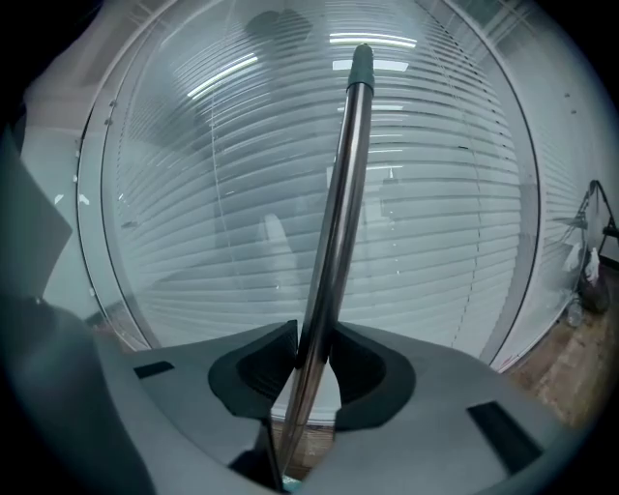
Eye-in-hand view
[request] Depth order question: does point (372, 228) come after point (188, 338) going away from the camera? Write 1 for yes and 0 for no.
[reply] 0
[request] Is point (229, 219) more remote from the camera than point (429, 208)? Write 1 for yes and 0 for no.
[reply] 1
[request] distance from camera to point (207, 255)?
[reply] about 24.0 cm
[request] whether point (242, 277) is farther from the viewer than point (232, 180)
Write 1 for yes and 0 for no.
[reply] 1
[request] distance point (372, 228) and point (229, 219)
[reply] about 22.2 cm
